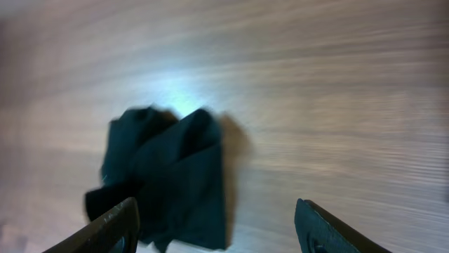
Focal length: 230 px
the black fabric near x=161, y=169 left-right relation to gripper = left
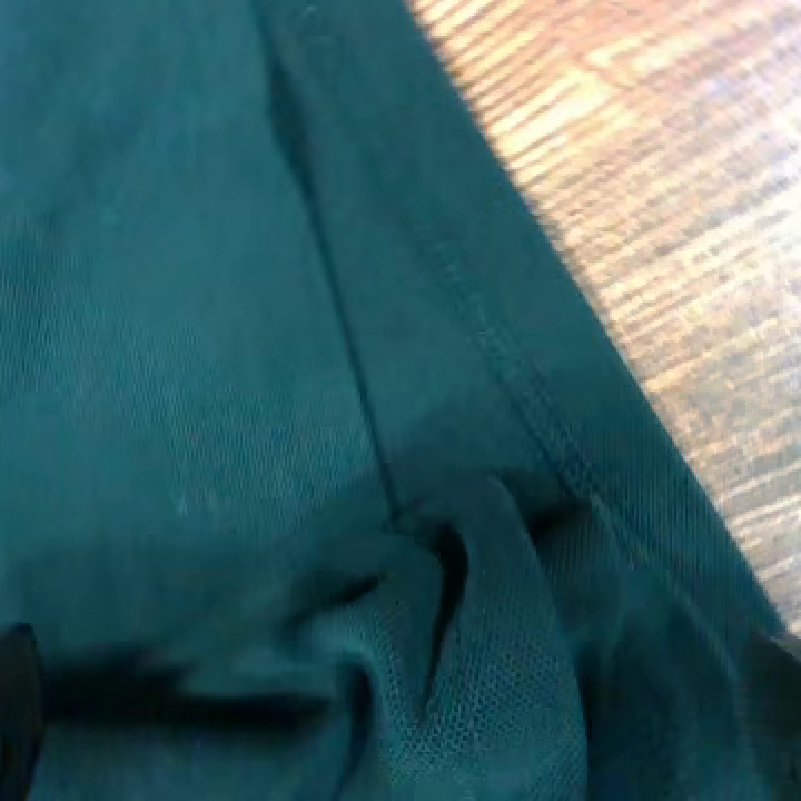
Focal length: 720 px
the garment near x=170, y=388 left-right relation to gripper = left
